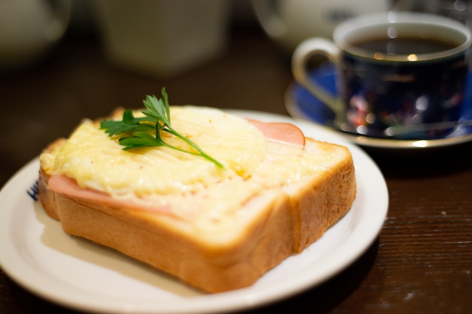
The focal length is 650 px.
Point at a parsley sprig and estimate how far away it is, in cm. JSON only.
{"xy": [148, 124], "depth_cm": 34.0}
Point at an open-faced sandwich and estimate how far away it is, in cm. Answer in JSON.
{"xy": [197, 190], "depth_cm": 30.0}
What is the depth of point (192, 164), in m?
0.308
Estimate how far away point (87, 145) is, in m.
0.330
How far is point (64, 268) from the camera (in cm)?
30.6
